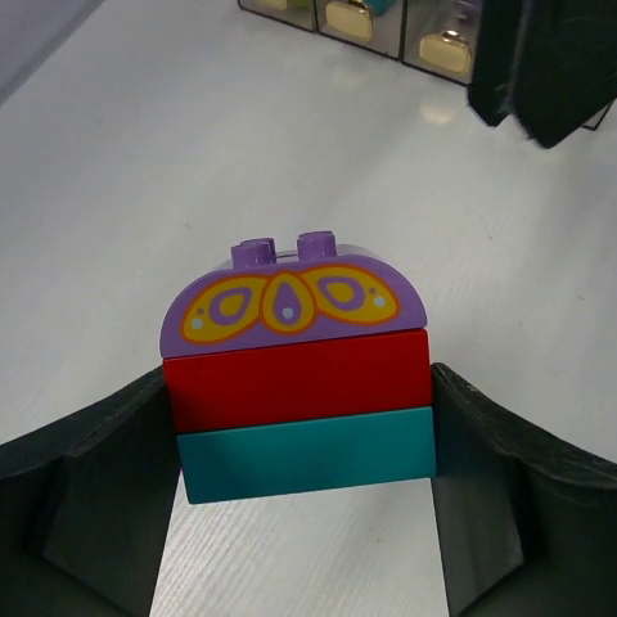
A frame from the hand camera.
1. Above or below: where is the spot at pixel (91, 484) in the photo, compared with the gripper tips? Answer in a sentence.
The spot at pixel (91, 484) appears below the gripper tips in the photo.
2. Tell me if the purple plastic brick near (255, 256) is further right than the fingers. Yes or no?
no
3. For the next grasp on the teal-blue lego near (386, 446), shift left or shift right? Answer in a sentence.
With the gripper as reference, the teal-blue lego near (386, 446) sits to the right.
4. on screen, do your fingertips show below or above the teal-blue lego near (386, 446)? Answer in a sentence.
In the camera image, the fingertips are above the teal-blue lego near (386, 446).
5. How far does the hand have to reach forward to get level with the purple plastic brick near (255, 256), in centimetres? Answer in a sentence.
Ignoring sideways offset, the purple plastic brick near (255, 256) is ahead of the fingertips along the tool axis by 1 cm.
